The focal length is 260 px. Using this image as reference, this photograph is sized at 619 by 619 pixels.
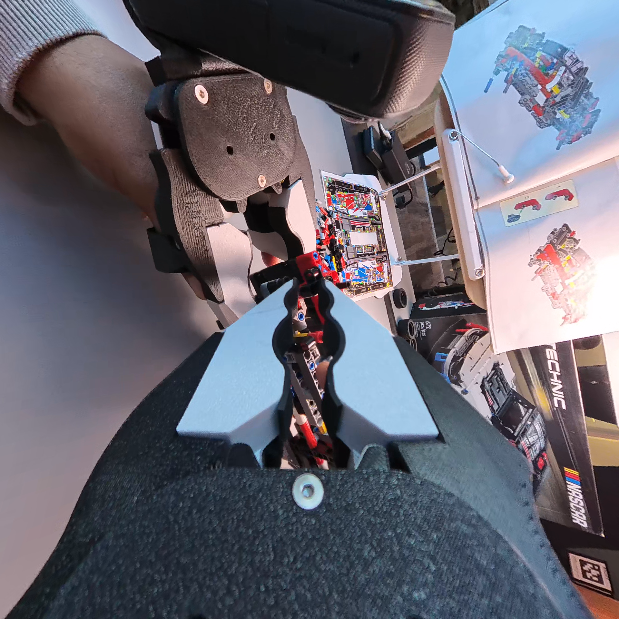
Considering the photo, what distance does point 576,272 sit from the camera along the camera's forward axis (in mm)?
366

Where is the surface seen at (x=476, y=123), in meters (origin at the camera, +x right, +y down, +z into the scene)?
(0.216, -0.241, 0.336)

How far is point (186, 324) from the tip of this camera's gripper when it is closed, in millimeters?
122

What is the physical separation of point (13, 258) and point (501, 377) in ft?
2.14

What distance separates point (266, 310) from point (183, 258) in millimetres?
52

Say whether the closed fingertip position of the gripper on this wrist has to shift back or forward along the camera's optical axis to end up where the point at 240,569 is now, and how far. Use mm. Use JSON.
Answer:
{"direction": "back", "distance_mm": 112}

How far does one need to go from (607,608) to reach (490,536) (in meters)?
4.75

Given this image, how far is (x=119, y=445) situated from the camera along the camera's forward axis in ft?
0.20

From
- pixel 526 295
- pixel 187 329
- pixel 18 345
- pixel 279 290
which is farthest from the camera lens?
pixel 526 295

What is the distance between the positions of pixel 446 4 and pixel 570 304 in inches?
219.71

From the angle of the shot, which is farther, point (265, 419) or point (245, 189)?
point (245, 189)

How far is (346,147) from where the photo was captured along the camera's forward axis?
0.46 metres

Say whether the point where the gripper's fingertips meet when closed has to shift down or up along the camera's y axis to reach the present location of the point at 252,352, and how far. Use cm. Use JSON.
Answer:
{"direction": "down", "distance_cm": 2.9}

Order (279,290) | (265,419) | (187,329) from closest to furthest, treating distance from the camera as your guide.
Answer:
1. (265,419)
2. (279,290)
3. (187,329)

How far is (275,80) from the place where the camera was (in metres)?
0.08

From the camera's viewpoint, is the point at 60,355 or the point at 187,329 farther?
the point at 187,329

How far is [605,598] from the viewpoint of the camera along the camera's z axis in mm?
2574

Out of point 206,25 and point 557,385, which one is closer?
point 206,25

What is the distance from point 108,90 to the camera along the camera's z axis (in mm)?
114

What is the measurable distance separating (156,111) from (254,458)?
122mm

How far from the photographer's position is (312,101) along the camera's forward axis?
15.55 inches

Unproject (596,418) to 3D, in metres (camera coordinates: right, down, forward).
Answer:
(0.528, 0.200, 0.477)

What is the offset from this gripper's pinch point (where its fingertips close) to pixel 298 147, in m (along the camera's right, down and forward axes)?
(-0.007, -0.084, 0.005)

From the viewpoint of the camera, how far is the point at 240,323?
101 mm

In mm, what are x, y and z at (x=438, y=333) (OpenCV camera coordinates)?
(278, 52, 558)

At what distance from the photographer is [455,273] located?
3677 millimetres

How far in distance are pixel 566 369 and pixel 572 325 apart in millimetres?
89
